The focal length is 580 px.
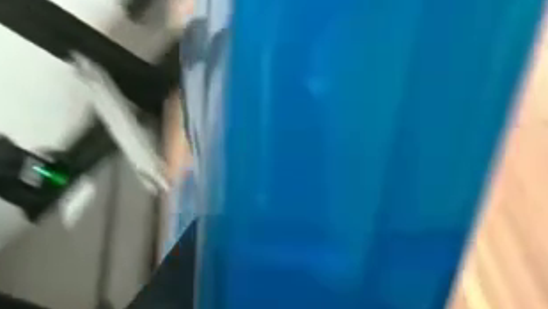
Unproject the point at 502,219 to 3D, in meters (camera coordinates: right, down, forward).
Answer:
(0.102, 0.029, 0.283)

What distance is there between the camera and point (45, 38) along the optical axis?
0.518 m

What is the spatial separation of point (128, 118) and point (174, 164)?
66mm

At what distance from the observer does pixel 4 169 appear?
0.655 m

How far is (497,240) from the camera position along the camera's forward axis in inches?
10.99

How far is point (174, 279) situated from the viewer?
7.5 centimetres

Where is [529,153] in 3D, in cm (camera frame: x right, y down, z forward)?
(11.6, -0.1, 28.8)

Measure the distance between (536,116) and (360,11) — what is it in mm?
271

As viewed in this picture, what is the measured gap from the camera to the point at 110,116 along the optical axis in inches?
21.30

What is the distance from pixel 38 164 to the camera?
687 mm

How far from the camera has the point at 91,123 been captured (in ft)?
2.229

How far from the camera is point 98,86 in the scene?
542 mm

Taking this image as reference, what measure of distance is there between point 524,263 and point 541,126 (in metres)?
0.066

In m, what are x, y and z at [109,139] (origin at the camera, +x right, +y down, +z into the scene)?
(-0.195, -0.018, 0.657)

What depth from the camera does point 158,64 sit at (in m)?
0.590
